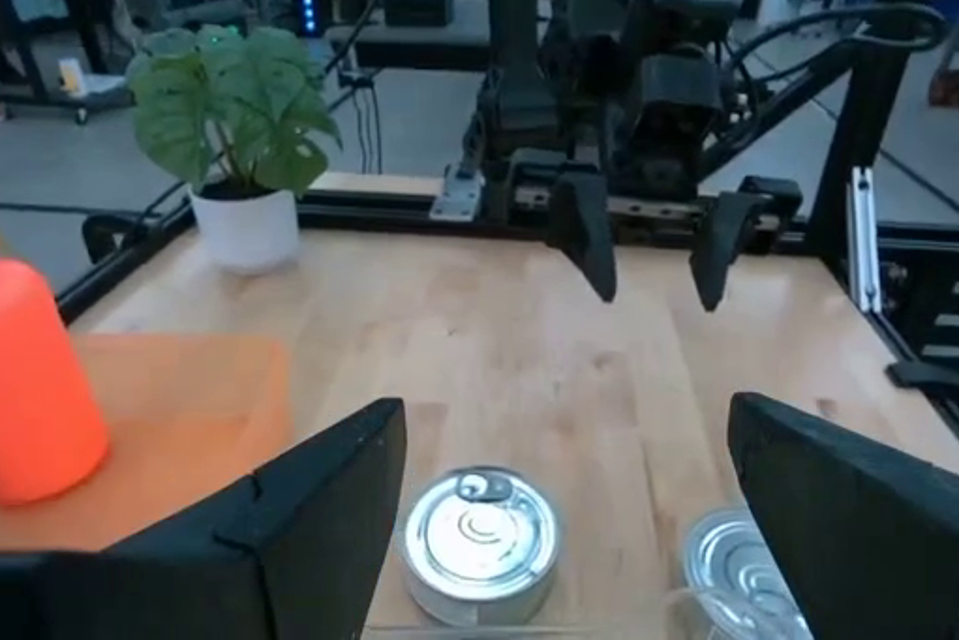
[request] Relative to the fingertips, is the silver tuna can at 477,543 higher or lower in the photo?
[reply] lower
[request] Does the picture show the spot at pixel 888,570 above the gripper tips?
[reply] no
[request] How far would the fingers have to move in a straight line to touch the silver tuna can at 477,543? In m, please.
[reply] 0.232
